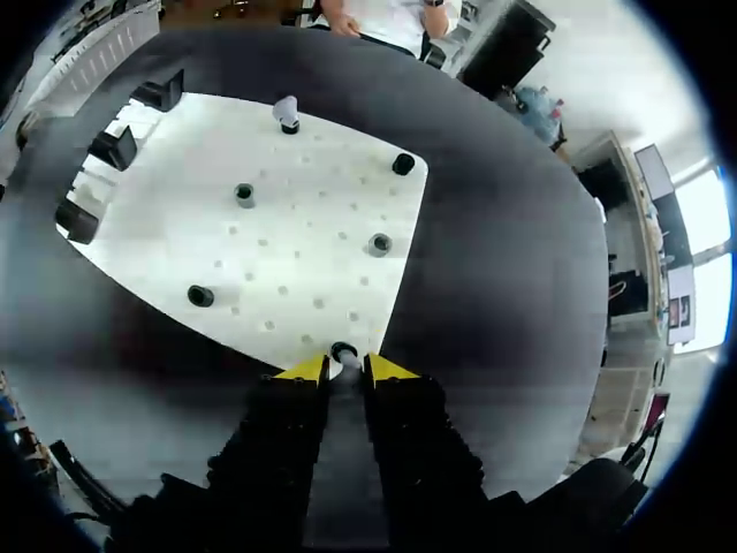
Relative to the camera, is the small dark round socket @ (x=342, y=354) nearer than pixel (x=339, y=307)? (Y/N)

Y.

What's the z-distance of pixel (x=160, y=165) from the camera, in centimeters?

11.9 cm.

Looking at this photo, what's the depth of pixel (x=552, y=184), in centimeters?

21.8 cm.

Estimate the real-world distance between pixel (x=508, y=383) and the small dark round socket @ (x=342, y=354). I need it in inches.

5.8 in.

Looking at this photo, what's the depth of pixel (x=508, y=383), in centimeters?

15.1 cm.

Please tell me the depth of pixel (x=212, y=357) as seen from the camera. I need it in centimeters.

11.2 cm.

